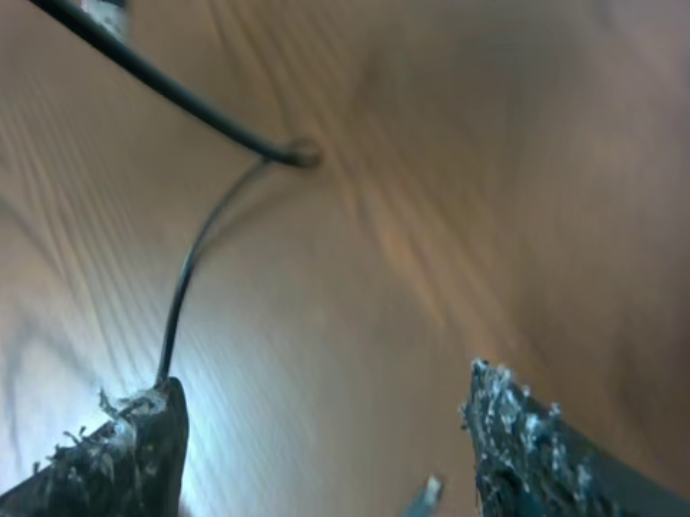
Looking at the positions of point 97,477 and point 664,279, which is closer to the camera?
point 97,477

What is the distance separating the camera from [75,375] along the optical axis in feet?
0.914

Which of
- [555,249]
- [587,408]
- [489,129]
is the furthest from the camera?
[489,129]

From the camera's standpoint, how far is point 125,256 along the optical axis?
300mm

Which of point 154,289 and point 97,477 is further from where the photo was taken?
point 154,289

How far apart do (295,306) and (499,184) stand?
0.149m

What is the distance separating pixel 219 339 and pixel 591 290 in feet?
0.723

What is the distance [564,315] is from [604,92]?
15.3 cm

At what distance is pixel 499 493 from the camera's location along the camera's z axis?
0.270 feet

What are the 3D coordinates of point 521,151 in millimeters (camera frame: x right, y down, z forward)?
(112, -69, 305)

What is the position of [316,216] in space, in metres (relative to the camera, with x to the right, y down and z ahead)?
(-0.018, -0.027, 0.300)

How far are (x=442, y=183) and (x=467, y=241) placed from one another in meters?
0.042

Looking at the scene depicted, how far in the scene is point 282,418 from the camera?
0.869 feet

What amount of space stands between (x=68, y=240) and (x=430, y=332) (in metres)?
0.246

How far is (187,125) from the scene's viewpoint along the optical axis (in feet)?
1.069

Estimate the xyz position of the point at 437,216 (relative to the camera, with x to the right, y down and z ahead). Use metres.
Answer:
(0.057, -0.027, 0.295)

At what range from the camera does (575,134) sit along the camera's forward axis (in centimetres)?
30.6

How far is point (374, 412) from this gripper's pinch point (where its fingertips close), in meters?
0.178

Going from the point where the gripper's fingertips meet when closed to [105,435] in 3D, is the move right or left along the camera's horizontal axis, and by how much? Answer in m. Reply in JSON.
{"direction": "left", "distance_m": 0.033}

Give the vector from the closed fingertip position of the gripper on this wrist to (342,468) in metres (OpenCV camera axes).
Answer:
(0.005, 0.081, 0.161)

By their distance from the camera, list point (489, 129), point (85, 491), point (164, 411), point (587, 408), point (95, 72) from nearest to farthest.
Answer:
point (85, 491) < point (164, 411) < point (587, 408) < point (489, 129) < point (95, 72)

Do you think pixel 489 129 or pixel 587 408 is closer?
pixel 587 408

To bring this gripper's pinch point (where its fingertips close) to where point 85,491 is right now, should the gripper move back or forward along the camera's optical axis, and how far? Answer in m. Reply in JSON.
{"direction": "back", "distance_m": 0.030}

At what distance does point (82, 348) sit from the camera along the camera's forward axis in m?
0.283

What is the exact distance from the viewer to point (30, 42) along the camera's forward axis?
358 mm

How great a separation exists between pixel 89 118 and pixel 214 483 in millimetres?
270

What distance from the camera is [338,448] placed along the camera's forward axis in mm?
259
